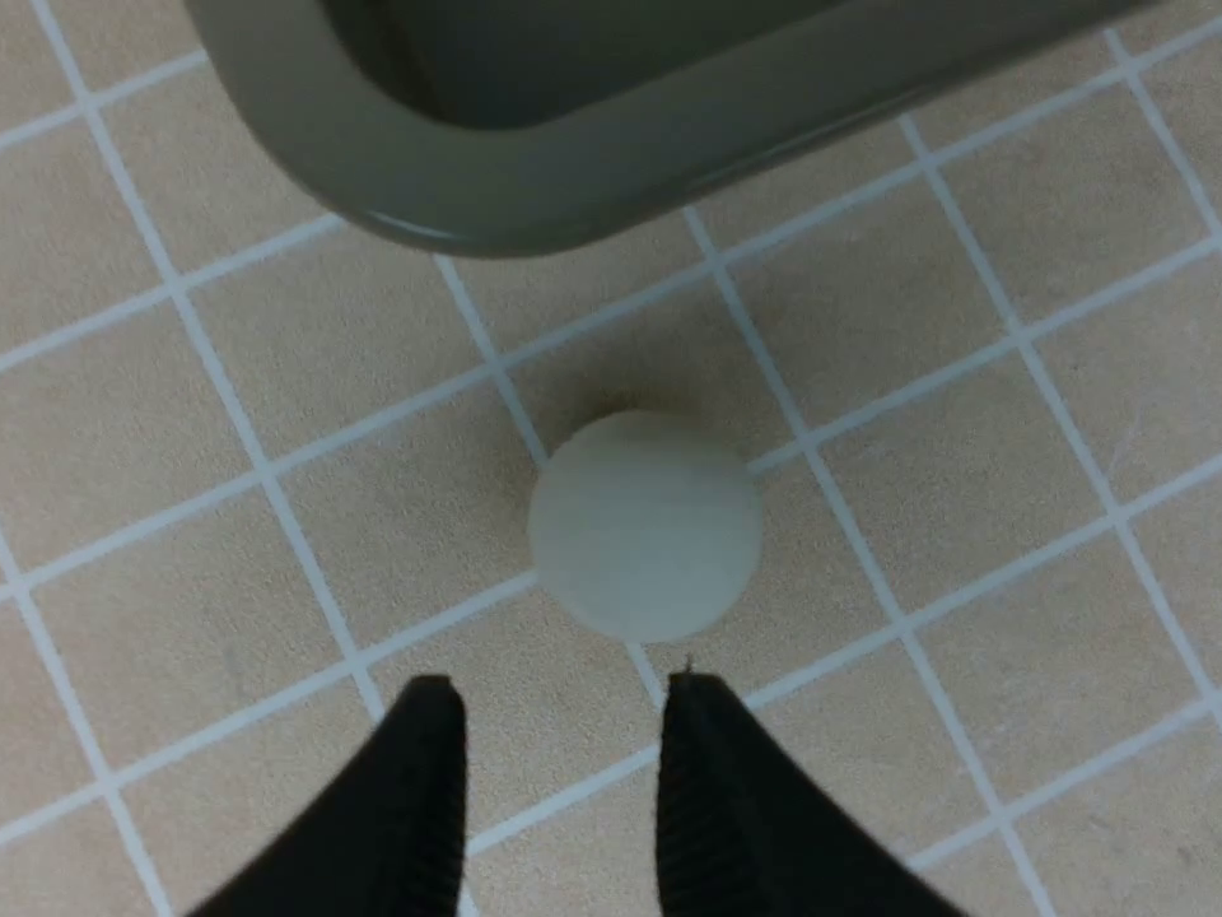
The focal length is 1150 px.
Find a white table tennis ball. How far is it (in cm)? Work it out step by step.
Position in the image: (643, 513)
Edges: (546, 466), (743, 590)
Size in pixels = sqrt((743 - 546)^2 + (590 - 466)^2) = 233 px
Actual size ≈ 3.8 cm
Distance from the camera = focal length * actual size / size in pixels = 1150 * 3.8 / 233 = 18.8 cm
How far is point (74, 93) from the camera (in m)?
0.222
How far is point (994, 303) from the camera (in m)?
0.230
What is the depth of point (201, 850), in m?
0.204
